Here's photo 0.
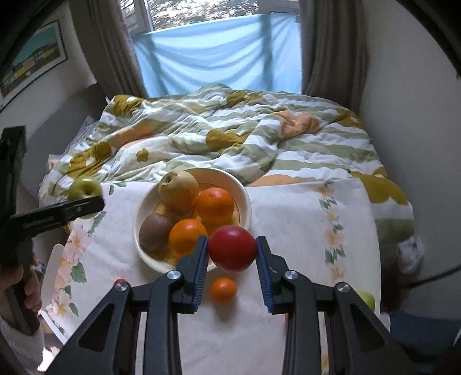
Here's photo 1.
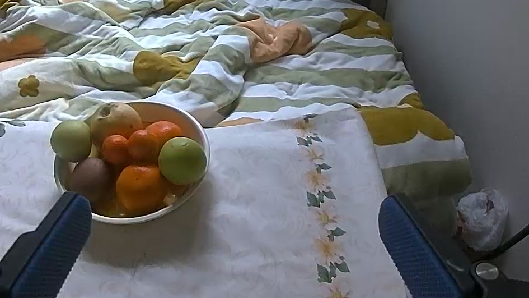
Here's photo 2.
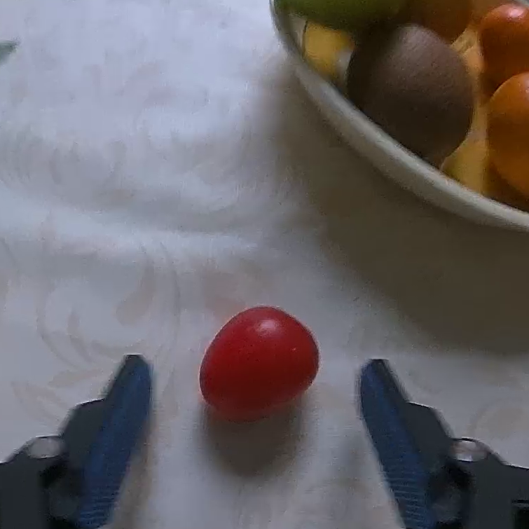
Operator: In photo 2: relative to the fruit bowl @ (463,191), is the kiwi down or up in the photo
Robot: Up.
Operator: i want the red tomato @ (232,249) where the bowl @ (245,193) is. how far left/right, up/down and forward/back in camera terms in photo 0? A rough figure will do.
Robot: 1 in right, 1 in up, 7 in forward.
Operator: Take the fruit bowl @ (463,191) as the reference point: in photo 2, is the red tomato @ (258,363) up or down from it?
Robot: Down.
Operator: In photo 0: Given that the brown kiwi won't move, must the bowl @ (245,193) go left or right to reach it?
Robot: Left.
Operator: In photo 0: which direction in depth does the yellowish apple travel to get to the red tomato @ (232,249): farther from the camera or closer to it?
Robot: Closer.
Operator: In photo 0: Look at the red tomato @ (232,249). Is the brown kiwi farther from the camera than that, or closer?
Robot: Farther.
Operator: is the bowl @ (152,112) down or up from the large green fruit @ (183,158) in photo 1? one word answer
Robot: Up.
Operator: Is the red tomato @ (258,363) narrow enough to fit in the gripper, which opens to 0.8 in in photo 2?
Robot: No.
